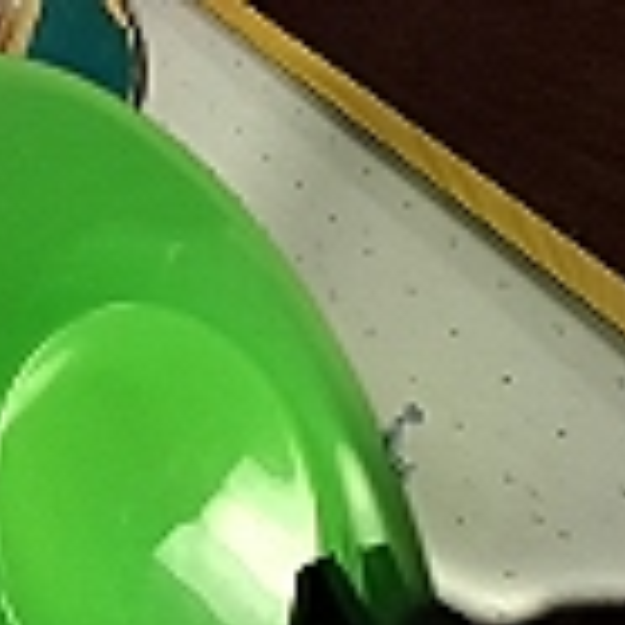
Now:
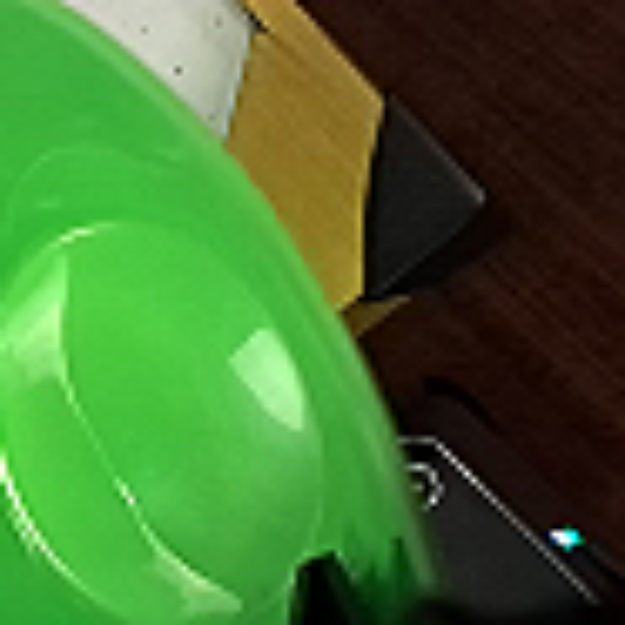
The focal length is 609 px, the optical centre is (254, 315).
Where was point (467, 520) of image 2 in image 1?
out of view
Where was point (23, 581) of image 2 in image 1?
out of view
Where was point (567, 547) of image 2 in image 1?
out of view
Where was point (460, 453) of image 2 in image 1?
out of view
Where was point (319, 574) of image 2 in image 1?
on the gripper
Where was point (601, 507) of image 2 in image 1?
out of view
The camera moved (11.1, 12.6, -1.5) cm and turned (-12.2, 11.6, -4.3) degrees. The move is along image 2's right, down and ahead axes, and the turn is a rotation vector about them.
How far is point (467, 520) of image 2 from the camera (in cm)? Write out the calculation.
Same point in image 1: out of view, so can't triangulate
Depth: about 68.1 cm
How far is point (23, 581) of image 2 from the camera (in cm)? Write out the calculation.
Same point in image 1: out of view, so can't triangulate
Depth: about 18.0 cm
